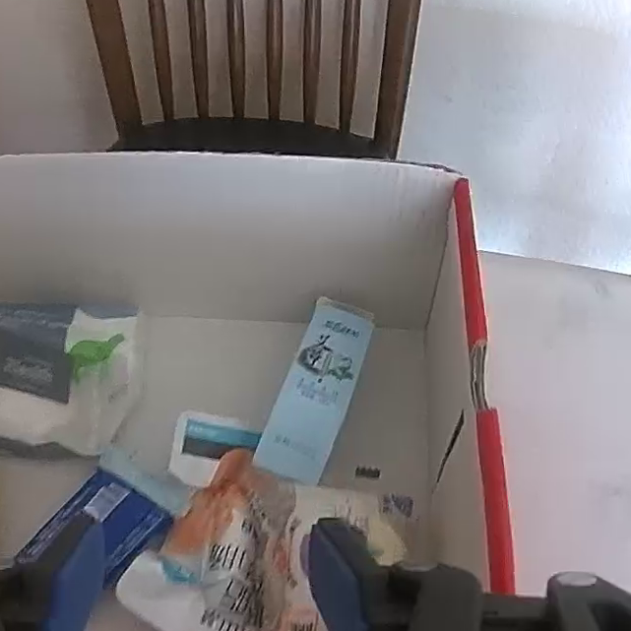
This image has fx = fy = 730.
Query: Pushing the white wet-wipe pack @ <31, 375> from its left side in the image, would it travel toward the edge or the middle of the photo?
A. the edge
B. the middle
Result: B
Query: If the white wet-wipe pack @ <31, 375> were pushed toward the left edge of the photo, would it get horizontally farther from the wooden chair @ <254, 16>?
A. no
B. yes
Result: B
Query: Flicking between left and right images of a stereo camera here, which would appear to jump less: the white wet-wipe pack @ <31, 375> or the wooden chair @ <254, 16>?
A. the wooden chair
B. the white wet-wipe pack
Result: A
